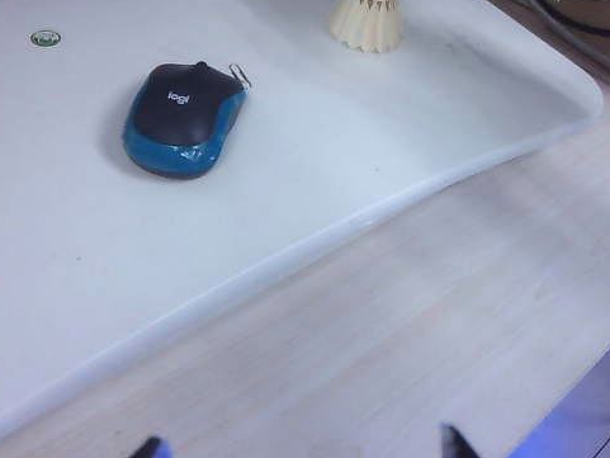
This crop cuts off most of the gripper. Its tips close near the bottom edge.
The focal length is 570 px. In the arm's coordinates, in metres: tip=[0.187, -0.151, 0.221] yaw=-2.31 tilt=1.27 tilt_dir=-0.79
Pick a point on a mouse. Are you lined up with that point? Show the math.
Mouse: pixel (185, 108)
Where the gripper would land if it went straight down: below the image
Error right in the image ~ -0.072 m
Error up in the image ~ 0.228 m
Image right, in the arm's axes = (cos(yaw), sin(yaw)) = (cos(-2.31), sin(-2.31)) = (-0.674, -0.739)
Image up, in the arm's axes = (-sin(yaw), cos(yaw)) = (0.739, -0.674)
Move = error right * image right + error up * image up = -0.072 * (-0.674, -0.739) + 0.228 * (0.739, -0.674) = (0.217, -0.100) m
New position = tip + move = (0.187, -0.151) + (0.217, -0.100) = (0.404, -0.251) m
Distance to move = sqrt(0.217**2 + (-0.100)**2) = 0.239 m
Lined up (within 0.02 m)? 0.239 >= 0.02, so no
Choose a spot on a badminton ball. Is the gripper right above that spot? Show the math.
Badminton ball: pixel (365, 19)
Where the gripper would land if it went straight down: below the image
Error right in the image ~ 0.030 m
Error up in the image ~ 0.381 m
Image right, in the arm's axes = (cos(yaw), sin(yaw)) = (cos(-2.31), sin(-2.31)) = (-0.674, -0.739)
Image up, in the arm's axes = (-sin(yaw), cos(yaw)) = (0.739, -0.674)
Move = error right * image right + error up * image up = 0.030 * (-0.674, -0.739) + 0.381 * (0.739, -0.674) = (0.261, -0.279) m
New position = tip + move = (0.187, -0.151) + (0.261, -0.279) = (0.448, -0.430) m
Distance to move = sqrt(0.261**2 + (-0.279)**2) = 0.382 m
Lined up (within 0.02 m)? 0.382 >= 0.02, so no
